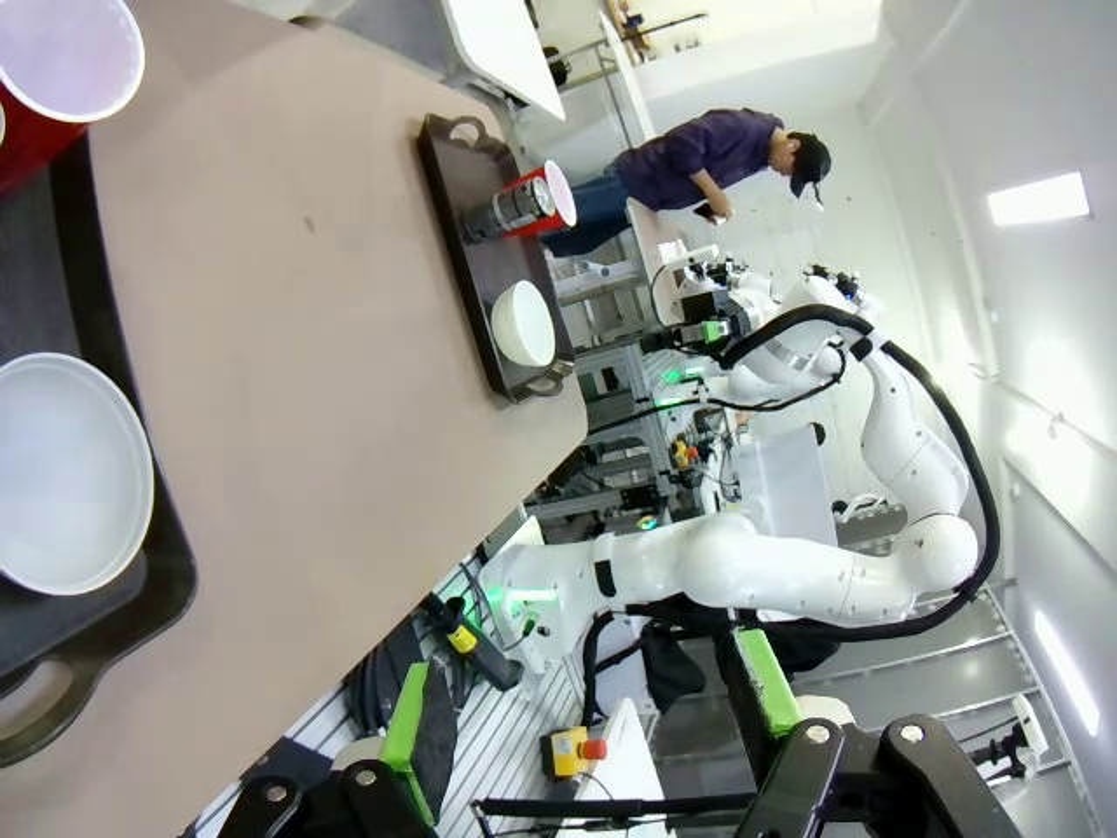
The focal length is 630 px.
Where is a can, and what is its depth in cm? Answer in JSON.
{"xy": [526, 201], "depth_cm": 83.3}
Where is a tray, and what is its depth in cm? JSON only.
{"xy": [88, 636], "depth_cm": 28.5}
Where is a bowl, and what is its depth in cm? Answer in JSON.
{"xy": [520, 315], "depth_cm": 86.9}
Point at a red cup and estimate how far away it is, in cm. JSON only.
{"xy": [72, 53], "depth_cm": 23.1}
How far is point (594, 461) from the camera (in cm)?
226.4
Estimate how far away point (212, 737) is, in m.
0.36
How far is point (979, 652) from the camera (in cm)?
308.0
